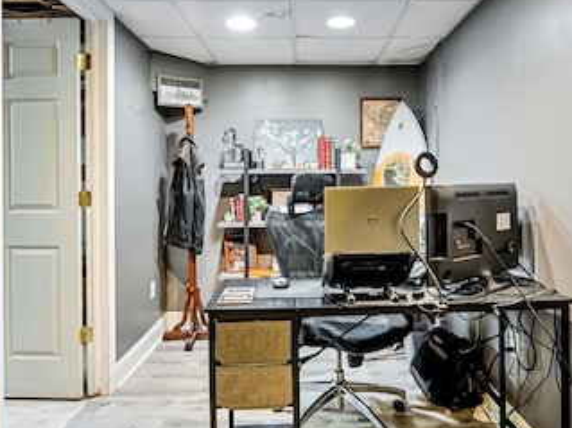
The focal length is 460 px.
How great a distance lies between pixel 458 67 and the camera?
3.20 meters

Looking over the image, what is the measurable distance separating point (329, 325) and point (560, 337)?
1.13m

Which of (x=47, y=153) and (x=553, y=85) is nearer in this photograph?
(x=553, y=85)

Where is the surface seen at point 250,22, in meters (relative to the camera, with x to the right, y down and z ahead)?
(-0.24, -1.30, 3.05)

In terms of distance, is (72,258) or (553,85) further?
(72,258)

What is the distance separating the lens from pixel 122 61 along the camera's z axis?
3177 millimetres

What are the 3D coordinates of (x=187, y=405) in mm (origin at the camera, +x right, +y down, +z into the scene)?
(-588, 1138, 2864)

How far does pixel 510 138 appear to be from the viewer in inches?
96.4

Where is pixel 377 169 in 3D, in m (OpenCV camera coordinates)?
(0.83, -0.42, 4.13)

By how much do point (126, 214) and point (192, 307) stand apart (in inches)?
44.0

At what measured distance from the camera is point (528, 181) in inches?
88.9

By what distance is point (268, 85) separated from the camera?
4.23m

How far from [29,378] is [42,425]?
428 mm

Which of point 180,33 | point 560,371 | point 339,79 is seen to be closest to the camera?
point 560,371

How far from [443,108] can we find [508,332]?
187 centimetres

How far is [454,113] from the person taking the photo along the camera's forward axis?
11.0 ft

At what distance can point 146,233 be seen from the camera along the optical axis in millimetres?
3712

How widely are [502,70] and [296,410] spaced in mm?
2044

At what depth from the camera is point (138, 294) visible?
3545 mm

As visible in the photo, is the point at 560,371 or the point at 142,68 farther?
the point at 142,68

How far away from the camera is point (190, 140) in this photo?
3.95 metres

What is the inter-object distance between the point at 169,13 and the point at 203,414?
246 cm

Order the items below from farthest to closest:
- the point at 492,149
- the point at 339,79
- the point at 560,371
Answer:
the point at 339,79 > the point at 492,149 > the point at 560,371
